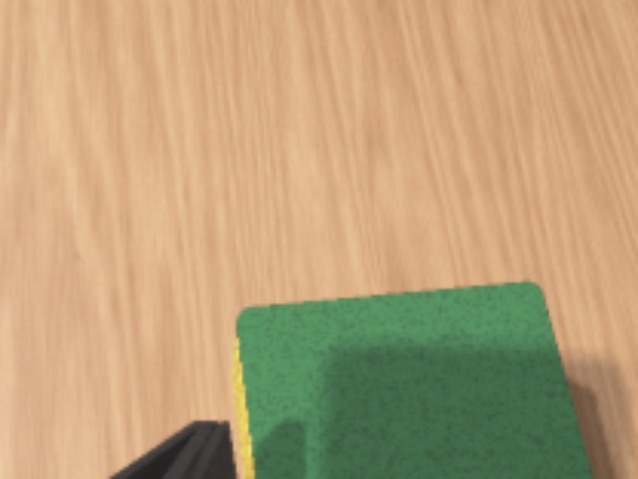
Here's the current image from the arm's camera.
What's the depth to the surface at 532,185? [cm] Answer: roughly 26.2 centimetres
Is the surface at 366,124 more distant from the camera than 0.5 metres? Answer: no
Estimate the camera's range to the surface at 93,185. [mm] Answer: roughly 245 millimetres
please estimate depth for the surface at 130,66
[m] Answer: roughly 0.264 metres
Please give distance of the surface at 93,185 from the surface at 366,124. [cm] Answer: roughly 7.7 centimetres
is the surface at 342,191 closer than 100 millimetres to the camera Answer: no
